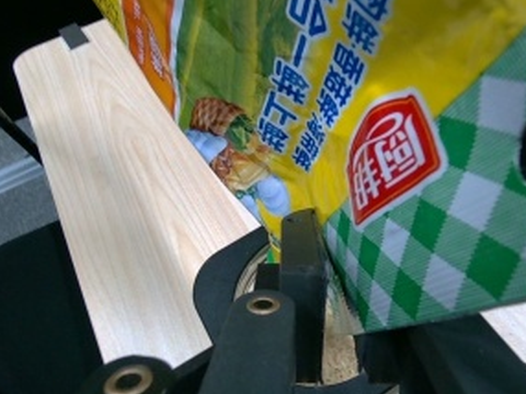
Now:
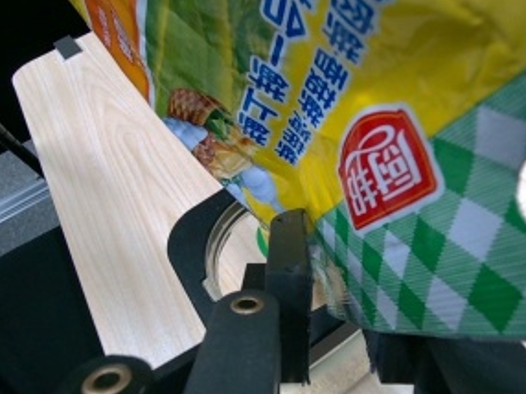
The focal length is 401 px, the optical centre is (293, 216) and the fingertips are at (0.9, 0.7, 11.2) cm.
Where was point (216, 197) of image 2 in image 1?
[243, 242]
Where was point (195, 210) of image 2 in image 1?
[223, 253]
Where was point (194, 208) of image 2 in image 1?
[221, 251]
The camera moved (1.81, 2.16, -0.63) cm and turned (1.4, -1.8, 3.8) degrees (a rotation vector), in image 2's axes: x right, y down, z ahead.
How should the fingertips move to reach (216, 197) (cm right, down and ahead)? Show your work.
In image 1: (243, 242)
Lens distortion: small
Corrected for the turn = (243, 242) rotated by (-1.4, 1.8, -3.8) degrees = (258, 255)
Disparity in y = 255 - 197 = 58 px
Pixels from centre = 255 - 216 = 39 px
Depth = (focal length * move down - pixels from centre * move ahead) / disparity = (401 * 2.16 - 39 * (-0.63)) / 58 = (866.16 - (-24.57)) / 58 = 890.73 / 58 = 15.4 cm
Right of the camera = (x - centre x) * depth / focal length = (216 - 293) * 15.4 / 401 = -3.0 cm
Down from the camera = (y - centre y) * depth / focal length = (197 - 216) * 15.4 / 401 = -0.7 cm
Offset = (right, down, depth) - fingertips = (-3.0, -0.7, 15.4) - (0.9, 0.7, 11.2) = (-3.9, -1.4, 4.2) cm
Between the fingers? no
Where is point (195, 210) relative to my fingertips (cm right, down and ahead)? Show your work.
In image 1: (223, 253)
Lens distortion: small
Corrected for the turn = (223, 253) rotated by (-1.4, 1.8, -3.8) degrees = (239, 267)
Disparity in y = 267 - 210 = 57 px
Pixels from centre = 267 - 216 = 51 px
Depth = (focal length * move down - pixels from centre * move ahead) / disparity = (401 * 2.16 - 51 * (-0.63)) / 57 = (866.16 - (-32.13)) / 57 = 898.29 / 57 = 15.8 cm
Right of the camera = (x - centre x) * depth / focal length = (195 - 293) * 15.8 / 401 = -3.9 cm
Down from the camera = (y - centre y) * depth / focal length = (210 - 216) * 15.8 / 401 = -0.2 cm
Offset = (right, down, depth) - fingertips = (-3.9, -0.2, 15.8) - (0.9, 0.7, 11.2) = (-4.8, -0.9, 4.6) cm
Between the fingers? no
